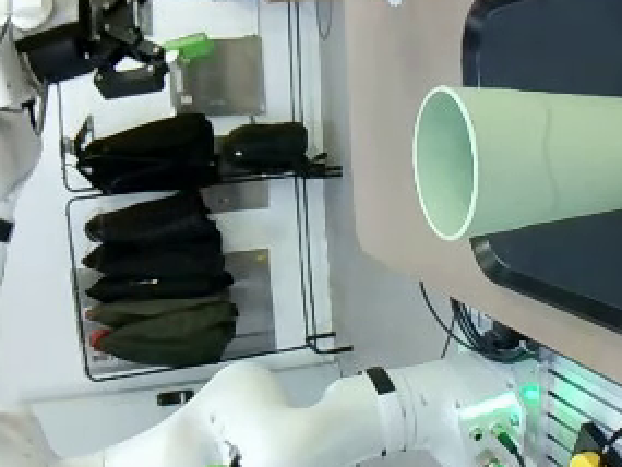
Let me know the depth of the spot at <132, 310>. I need it in cm.
Answer:
Approx. 384cm.
How far from the camera would you say the spot at <60, 330> is in cm?
Answer:
Approx. 413cm.
What's the z-distance of the spot at <540, 114> from the camera in cm?
Answer:
Approx. 41cm.
Tell me the distance from the camera to the spot at <88, 147>. I need it in cm.
Answer:
Approx. 385cm.
What's the 3D distance the spot at <33, 208> to the spot at <88, 147> in cm?
Answer:
Approx. 49cm.
Depth reading at the spot at <291, 12> in cm?
Answer:
Approx. 410cm.
How far away does the spot at <234, 147> sit from the point where this was shot in cm?
Answer:
Approx. 389cm.
What distance is the spot at <33, 208> from the camera at in cm?
Answer:
Approx. 403cm.
